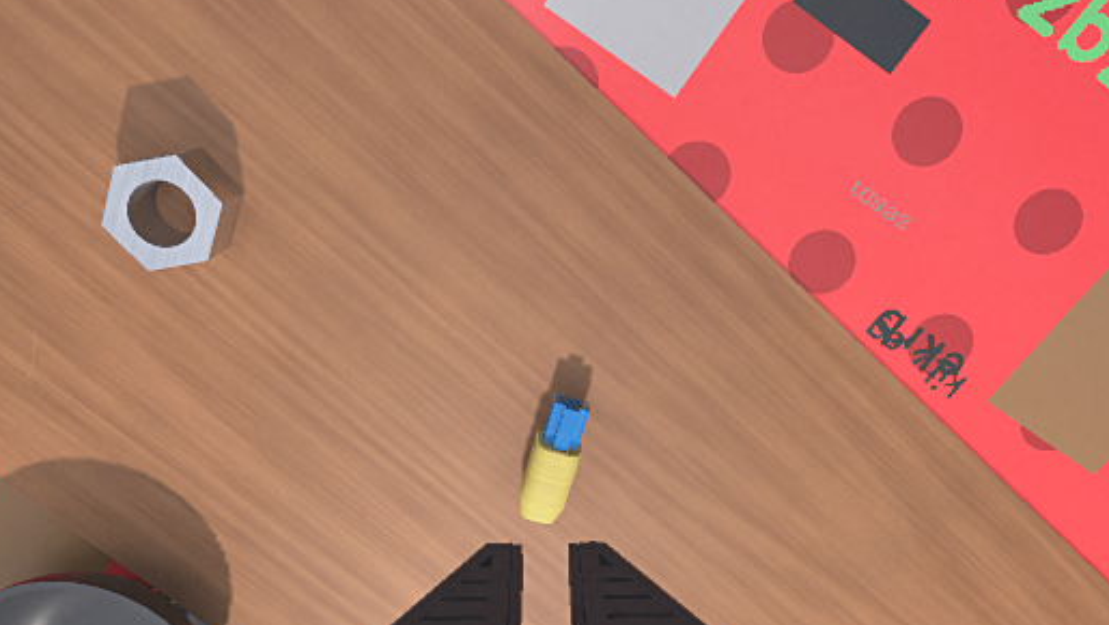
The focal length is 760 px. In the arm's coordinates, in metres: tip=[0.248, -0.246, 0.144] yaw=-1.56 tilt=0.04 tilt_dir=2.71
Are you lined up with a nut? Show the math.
Nut: pixel (147, 220)
Going straight down, the gripper lands at: (548, 335)
Gap right in the picture: about -0.123 m
Gap up in the picture: about 0.041 m
Picture right, in the arm's axes = (cos(yaw), sin(yaw)) = (cos(-1.56), sin(-1.56)) = (0.011, -1.000)
Picture up, in the arm's axes = (-sin(yaw), cos(yaw)) = (1.000, 0.011)
Move = gap right * picture right + gap up * picture up = -0.123 * (0.011, -1.000) + 0.041 * (1.000, 0.011) = (0.040, 0.123) m
Goal = tip + move = (0.248, -0.246) + (0.040, 0.123) = (0.288, -0.123) m
Distance to move = sqrt(0.040^2 + 0.123^2) = 0.129 m
Lined up (within 0.02 m)? 0.129 >= 0.02, so no
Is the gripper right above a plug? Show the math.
Plug: pixel (554, 460)
Going straight down, the gripper lands at: (548, 335)
Gap right in the picture: about 0.002 m
Gap up in the picture: about -0.038 m
Picture right, in the arm's axes = (cos(yaw), sin(yaw)) = (cos(-1.56), sin(-1.56)) = (0.011, -1.000)
Picture up, in the arm's axes = (-sin(yaw), cos(yaw)) = (1.000, 0.011)
Move = gap right * picture right + gap up * picture up = 0.002 * (0.011, -1.000) + (-0.038) * (1.000, 0.011) = (-0.038, -0.002) m
Goal = tip + move = (0.248, -0.246) + (-0.038, -0.002) = (0.210, -0.248) m
Distance to move = sqrt((-0.038)^2 + (-0.002)^2) = 0.038 m
Lined up (within 0.02 m)? 0.038 >= 0.02, so no
